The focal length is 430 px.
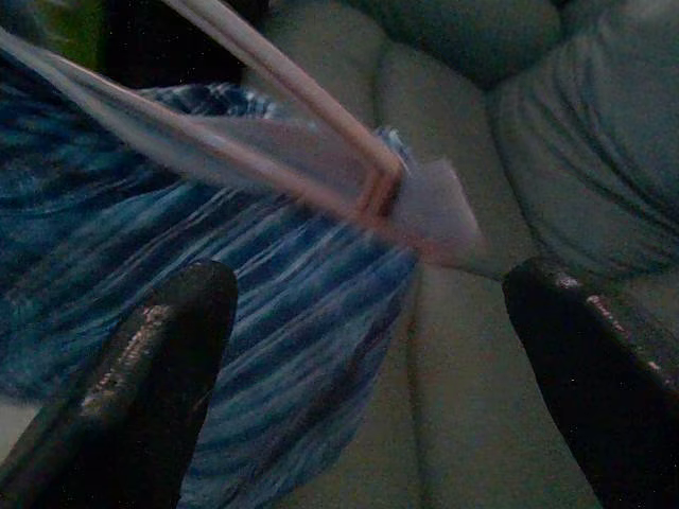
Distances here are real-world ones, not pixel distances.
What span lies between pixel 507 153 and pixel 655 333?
0.789 metres

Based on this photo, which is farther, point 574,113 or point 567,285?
point 574,113

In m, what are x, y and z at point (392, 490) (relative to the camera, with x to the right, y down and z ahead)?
(0.050, 0.231, 0.406)

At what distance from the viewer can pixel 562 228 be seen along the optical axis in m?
0.715

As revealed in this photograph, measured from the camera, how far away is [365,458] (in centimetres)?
40.6

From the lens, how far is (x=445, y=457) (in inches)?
18.00

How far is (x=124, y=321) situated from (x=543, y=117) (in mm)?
882

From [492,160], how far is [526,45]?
32.9cm

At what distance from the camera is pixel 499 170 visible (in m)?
0.735

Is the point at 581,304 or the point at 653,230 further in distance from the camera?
the point at 653,230

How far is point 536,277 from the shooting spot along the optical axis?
0.085m

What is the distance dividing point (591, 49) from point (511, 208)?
380mm

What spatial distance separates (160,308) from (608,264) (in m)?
0.752

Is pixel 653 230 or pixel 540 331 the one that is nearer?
pixel 540 331

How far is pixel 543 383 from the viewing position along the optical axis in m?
0.086

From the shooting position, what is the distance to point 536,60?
0.900 m

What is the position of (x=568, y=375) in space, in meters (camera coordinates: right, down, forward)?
(0.042, 0.023, 0.078)

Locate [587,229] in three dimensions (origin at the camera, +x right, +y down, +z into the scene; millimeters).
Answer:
(403, -32, 694)

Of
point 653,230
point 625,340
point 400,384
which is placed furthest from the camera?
point 653,230

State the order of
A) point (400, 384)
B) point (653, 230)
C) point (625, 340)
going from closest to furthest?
point (625, 340), point (400, 384), point (653, 230)

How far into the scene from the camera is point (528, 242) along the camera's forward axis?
68.3cm

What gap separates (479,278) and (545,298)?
532 millimetres

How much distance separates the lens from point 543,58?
0.882 m
